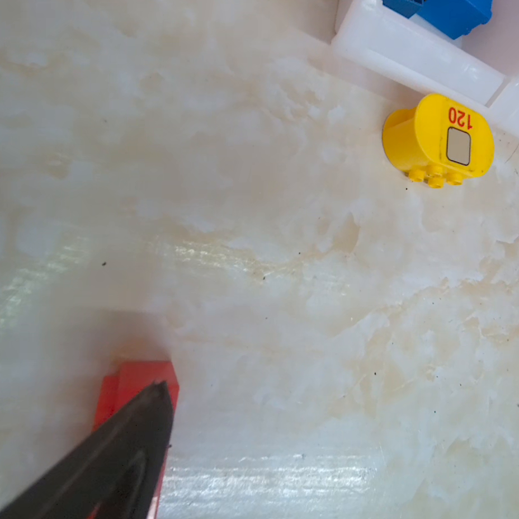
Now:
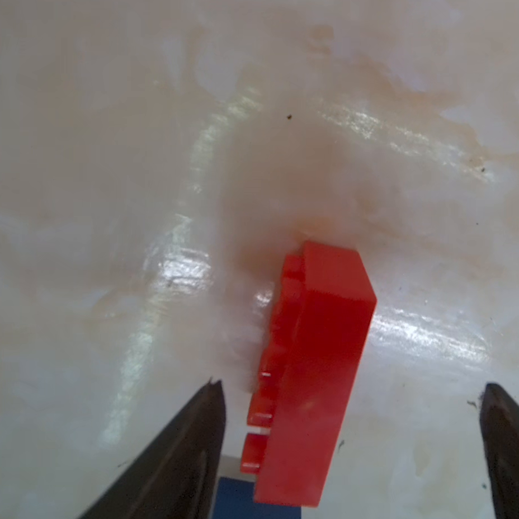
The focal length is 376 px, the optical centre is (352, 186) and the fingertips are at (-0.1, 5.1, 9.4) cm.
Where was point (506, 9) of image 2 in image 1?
[262, 174]
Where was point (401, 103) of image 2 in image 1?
[195, 242]
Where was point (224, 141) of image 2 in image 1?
[43, 292]
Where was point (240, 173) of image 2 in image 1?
[58, 316]
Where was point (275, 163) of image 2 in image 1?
[92, 302]
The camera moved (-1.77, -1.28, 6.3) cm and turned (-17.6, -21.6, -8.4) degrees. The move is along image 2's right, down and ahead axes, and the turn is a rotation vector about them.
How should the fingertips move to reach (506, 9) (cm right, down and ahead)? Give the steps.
In image 1: (262, 174)
Lens distortion: small
Without the rotation = (262, 174) rotated by (17.6, 21.6, 8.4) degrees = (417, 50)
Disparity in x = 417 − 506 = -89 px
Pixels from centre = 417 − 352 = 65 px
Depth = (focal length × move right − pixels from centre × move ahead) ÷ disparity = (376 × (-1.77) − 65 × 6.3) ÷ (-89) = (-665.52 − 409.5) ÷ (-89) = -1075.02 ÷ (-89) = 12.1 cm
Right of the camera ≈ 5.0 cm
Down from the camera ≈ -5.3 cm
From the fingertips = (right, down, depth) − fingertips = (5.0, -5.3, 12.1) − (-0.1, 5.1, 9.4) = (5.1, -10.4, 2.7) cm
Would closing now pinch that exact spot? no
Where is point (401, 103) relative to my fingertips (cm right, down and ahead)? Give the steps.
In image 1: (195, 242)
Lens distortion: small
Without the rotation = (195, 242) rotated by (17.6, 21.6, 8.4) degrees = (347, 113)
Disparity in x = 347 − 401 = -54 px
Pixels from centre = 347 − 352 = -5 px
Depth = (focal length × move right − pixels from centre × move ahead) ÷ disparity = (376 × (-1.77) − (-5) × 6.3) ÷ (-54) = (-665.52 − (-31.5)) ÷ (-54) = -634.02 ÷ (-54) = 11.7 cm
Right of the camera ≈ 1.5 cm
Down from the camera ≈ -2.4 cm
From the fingertips = (right, down, depth) − fingertips = (1.5, -2.4, 11.7) − (-0.1, 5.1, 9.4) = (1.6, -7.5, 2.3) cm
Would closing now pinch that exact spot? no
